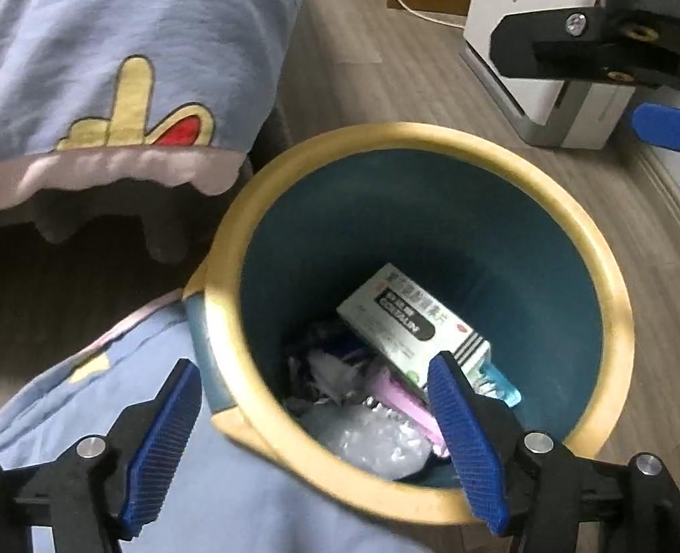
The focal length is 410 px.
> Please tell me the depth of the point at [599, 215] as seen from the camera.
It's about 643 millimetres away.
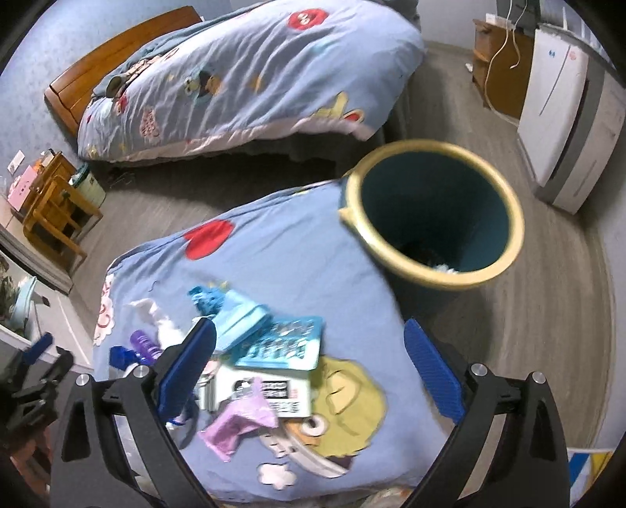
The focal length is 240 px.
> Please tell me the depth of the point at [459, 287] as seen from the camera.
It's about 221 millimetres away.
